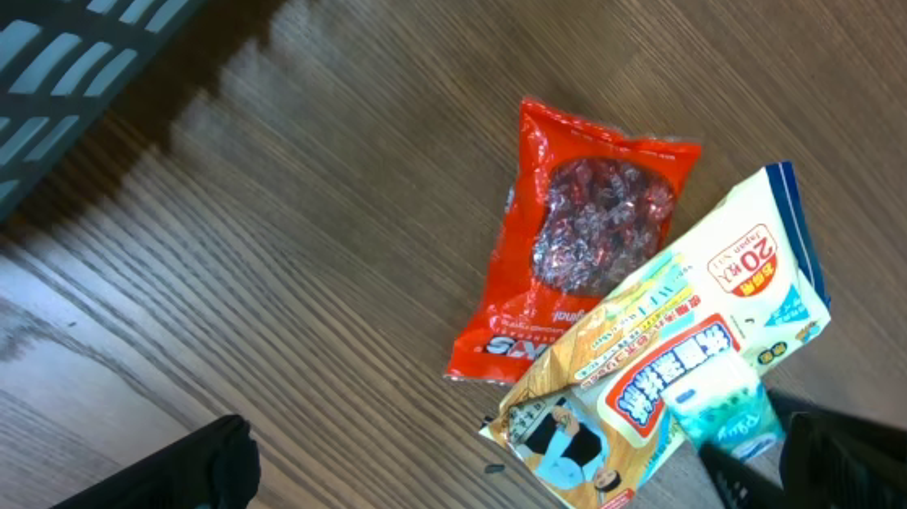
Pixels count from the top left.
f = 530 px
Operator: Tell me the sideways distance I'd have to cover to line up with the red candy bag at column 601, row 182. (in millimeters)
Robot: right 42
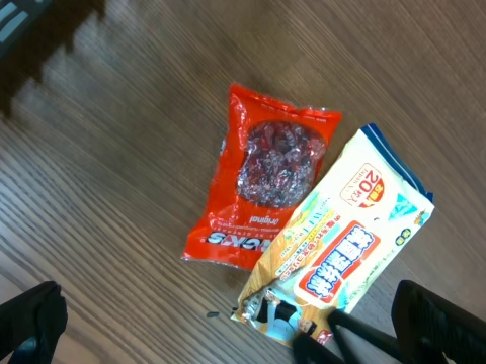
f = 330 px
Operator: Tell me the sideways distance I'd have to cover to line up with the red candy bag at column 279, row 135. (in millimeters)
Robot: right 42
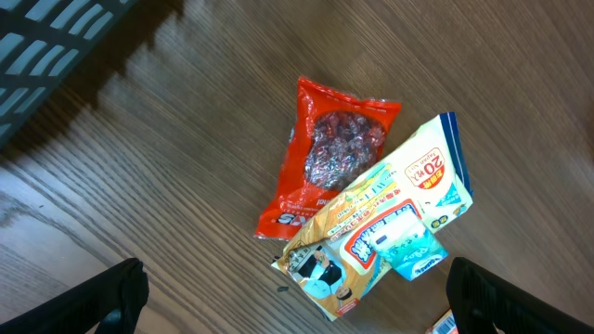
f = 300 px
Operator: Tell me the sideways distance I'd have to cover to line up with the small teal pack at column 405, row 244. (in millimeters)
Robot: right 106
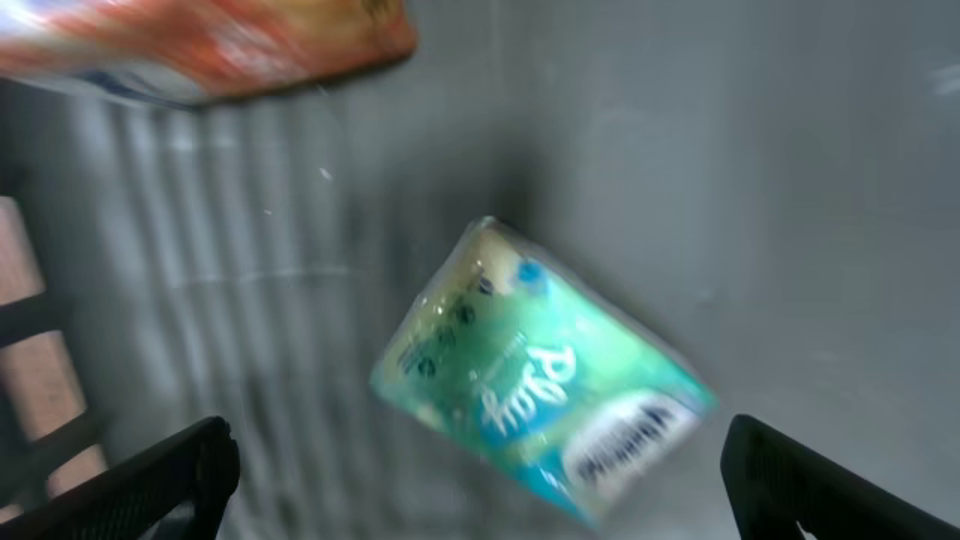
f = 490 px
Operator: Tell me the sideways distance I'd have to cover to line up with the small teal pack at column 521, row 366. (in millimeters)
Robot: right 11
